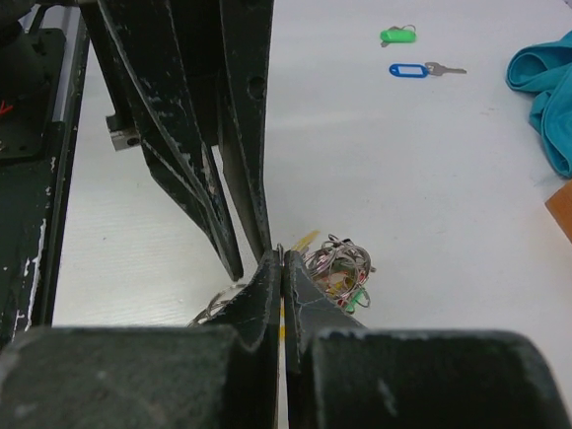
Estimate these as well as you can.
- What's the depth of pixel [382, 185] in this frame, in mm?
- Approx. 370 mm.
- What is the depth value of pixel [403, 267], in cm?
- Approx. 32.5 cm.
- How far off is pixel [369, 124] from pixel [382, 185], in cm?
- Approx. 8.1 cm.
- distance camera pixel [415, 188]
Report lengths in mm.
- Approx. 371 mm.
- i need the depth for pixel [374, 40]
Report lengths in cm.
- Approx. 49.6 cm.
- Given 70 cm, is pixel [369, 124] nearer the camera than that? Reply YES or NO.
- YES.
